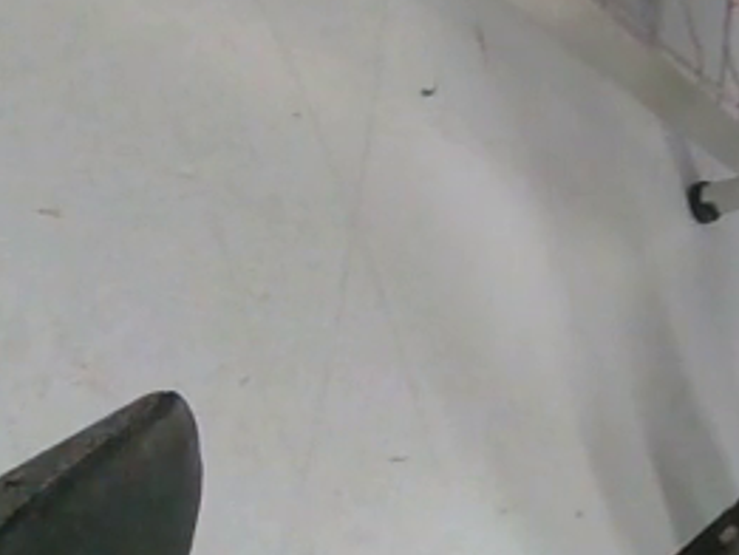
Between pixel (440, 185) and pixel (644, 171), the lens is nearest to pixel (440, 185).
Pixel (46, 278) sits 0.405 meters from the camera.
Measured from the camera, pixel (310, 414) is 0.463 meters away.
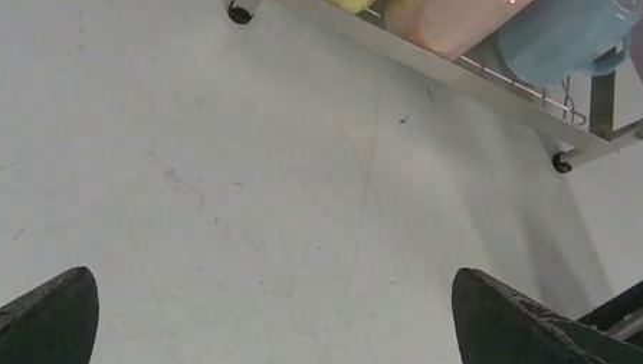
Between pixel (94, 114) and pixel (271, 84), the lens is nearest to pixel (94, 114).
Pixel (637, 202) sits 0.729 meters from the camera.
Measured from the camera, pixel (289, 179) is 0.542 meters away.
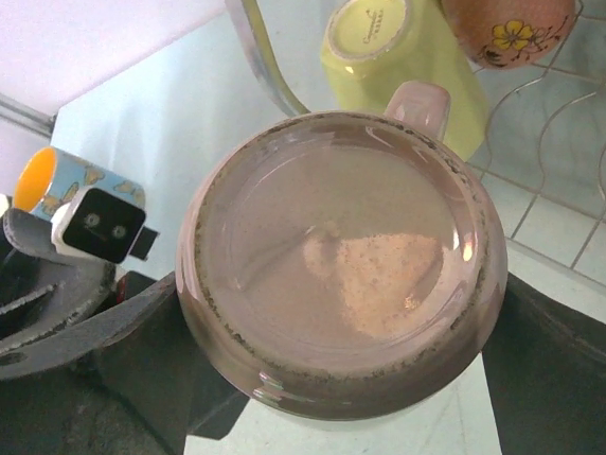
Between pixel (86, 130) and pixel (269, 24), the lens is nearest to pixel (269, 24).
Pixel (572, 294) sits 0.281 meters from the camera.
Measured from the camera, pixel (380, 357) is 0.095 meters away.
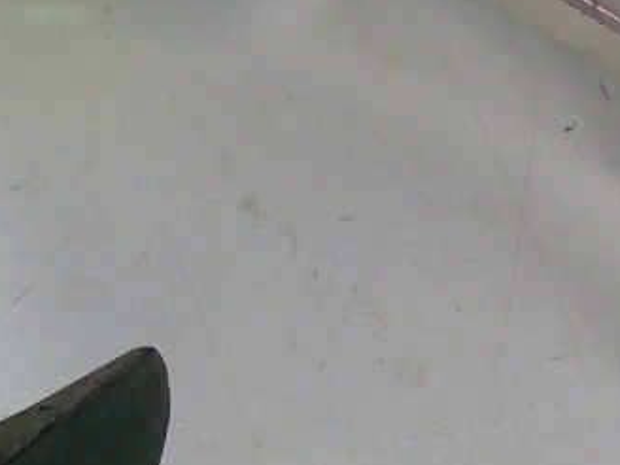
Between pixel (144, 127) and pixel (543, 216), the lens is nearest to pixel (144, 127).
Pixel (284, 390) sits 0.437 meters from the camera.
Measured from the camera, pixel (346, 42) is 0.499 meters away.
